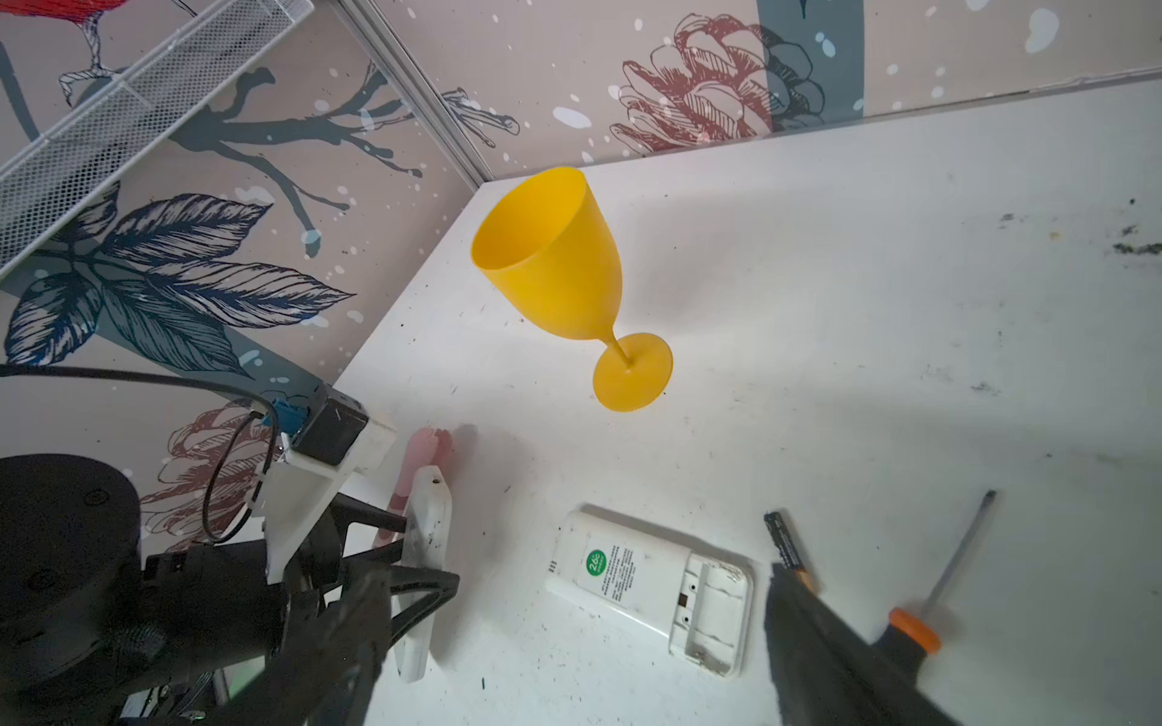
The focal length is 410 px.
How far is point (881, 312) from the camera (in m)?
0.279
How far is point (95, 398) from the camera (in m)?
0.506
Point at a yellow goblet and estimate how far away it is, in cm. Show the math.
Pixel: (546, 222)
Edge pixels: (514, 189), (623, 411)
Span in the image = sqrt((623 - 514)**2 + (411 - 189)**2) = 247 px
Physical span ~ 18.4 cm
Distance = focal length * physical span / span in the image = 410 * 18.4 / 247 = 30.5 cm
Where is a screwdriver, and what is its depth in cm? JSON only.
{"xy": [909, 641], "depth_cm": 18.1}
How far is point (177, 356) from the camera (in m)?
0.553
